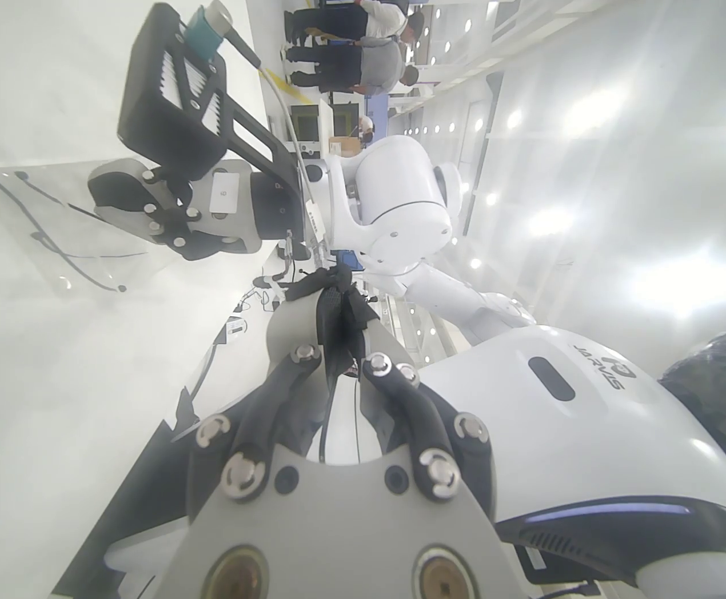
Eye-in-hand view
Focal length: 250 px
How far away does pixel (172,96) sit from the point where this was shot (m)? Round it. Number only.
0.10

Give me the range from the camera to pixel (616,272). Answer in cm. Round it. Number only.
371

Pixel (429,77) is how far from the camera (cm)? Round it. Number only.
534

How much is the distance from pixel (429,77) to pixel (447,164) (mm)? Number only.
6911

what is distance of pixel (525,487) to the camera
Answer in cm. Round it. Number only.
30

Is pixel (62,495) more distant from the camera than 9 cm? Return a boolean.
True

